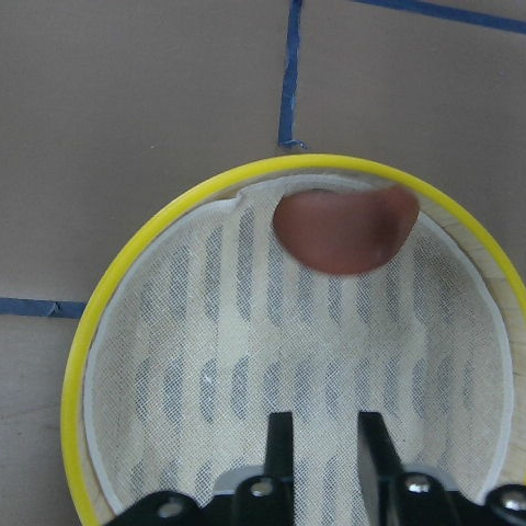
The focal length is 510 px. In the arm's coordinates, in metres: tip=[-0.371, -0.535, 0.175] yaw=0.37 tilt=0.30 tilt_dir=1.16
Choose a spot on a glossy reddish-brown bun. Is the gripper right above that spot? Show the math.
Glossy reddish-brown bun: pixel (334, 232)
Spot straight below the gripper: (256, 384)
Error right in the picture ≈ 0.035 m
Error up in the picture ≈ 0.085 m
Picture right, in the arm's axes = (cos(yaw), sin(yaw)) = (cos(0.37), sin(0.37)) = (0.932, 0.362)
Picture up, in the arm's axes = (-sin(yaw), cos(yaw)) = (-0.362, 0.932)
Move = error right · picture right + error up · picture up = 0.035 · (0.932, 0.362) + 0.085 · (-0.362, 0.932) = (0.002, 0.092) m
Goal = tip + move = (-0.371, -0.535) + (0.002, 0.092) = (-0.369, -0.443) m
Distance to move = √(0.002² + 0.092²) = 0.092 m
Lined up (within 0.02 m)? 0.092 ≥ 0.02, so no
